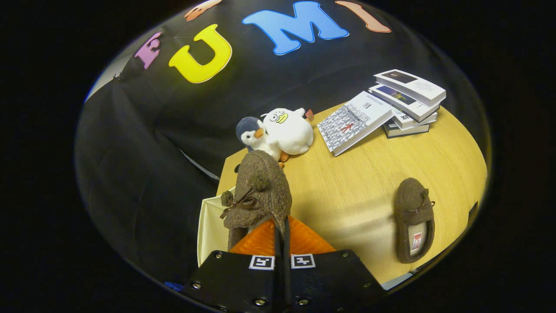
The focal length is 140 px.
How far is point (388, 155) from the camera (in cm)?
32.6
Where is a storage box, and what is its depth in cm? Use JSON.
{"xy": [210, 226], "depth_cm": 32.9}
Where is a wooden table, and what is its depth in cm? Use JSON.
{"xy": [347, 191], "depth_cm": 34.5}
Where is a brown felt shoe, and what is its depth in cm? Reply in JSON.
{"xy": [259, 191], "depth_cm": 14.7}
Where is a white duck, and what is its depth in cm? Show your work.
Position in the image: (289, 130)
Edge pixels: (269, 135), (311, 126)
Span in the image = √((311 − 269)² + (135 − 126)²) = 43 px
Real span ≈ 14.8 cm
Distance = focal length × real span ÷ span in the image = 140 × 14.8 ÷ 43 = 48.2 cm
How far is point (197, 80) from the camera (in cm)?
45.8
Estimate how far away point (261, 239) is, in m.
0.098
